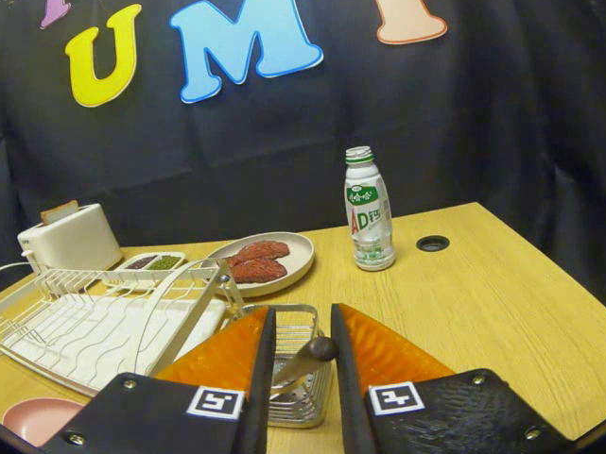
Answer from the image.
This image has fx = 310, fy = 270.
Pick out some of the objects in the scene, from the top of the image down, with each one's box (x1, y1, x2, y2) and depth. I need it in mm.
colorful letter sign: [65, 4, 141, 108], 678 mm
white bottle: [345, 146, 395, 271], 393 mm
white toaster: [18, 204, 122, 273], 535 mm
white plate: [209, 232, 315, 298], 497 mm
red meat steak: [228, 240, 289, 268], 535 mm
red meat steak: [232, 258, 287, 284], 463 mm

